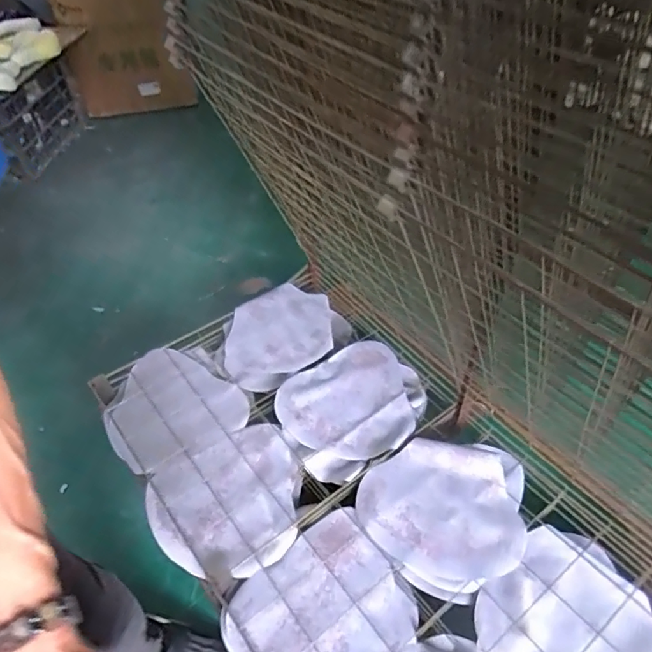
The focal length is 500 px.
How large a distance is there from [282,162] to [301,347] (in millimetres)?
491

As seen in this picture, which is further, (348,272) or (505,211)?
(348,272)

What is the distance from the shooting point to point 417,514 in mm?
1021

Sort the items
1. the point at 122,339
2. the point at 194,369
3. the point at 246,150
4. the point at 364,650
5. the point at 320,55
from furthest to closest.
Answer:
1. the point at 122,339
2. the point at 194,369
3. the point at 246,150
4. the point at 364,650
5. the point at 320,55

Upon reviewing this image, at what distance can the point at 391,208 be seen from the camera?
622 mm

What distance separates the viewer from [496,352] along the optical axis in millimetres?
791

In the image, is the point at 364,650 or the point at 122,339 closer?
the point at 364,650

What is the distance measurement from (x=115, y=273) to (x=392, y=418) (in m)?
1.422

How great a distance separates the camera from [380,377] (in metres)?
1.265

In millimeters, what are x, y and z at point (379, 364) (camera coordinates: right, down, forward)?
(138, 101, 1284)

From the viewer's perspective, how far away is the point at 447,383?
4.186 ft

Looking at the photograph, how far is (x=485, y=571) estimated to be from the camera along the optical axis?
3.059 feet

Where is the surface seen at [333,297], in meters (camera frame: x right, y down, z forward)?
(0.022, -0.081, 1.495)

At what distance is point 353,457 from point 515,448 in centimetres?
37.2

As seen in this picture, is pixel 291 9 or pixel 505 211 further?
pixel 291 9

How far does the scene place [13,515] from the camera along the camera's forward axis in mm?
353

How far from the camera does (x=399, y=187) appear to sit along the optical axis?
0.624 meters

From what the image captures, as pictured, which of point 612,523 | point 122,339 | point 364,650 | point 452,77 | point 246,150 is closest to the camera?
point 452,77

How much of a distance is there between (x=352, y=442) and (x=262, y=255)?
1113 millimetres

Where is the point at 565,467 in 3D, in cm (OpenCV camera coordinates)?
(49.9, 29.5, 102.4)

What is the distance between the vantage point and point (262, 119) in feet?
3.061

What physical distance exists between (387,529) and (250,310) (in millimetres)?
707

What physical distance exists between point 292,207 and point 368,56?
620 millimetres
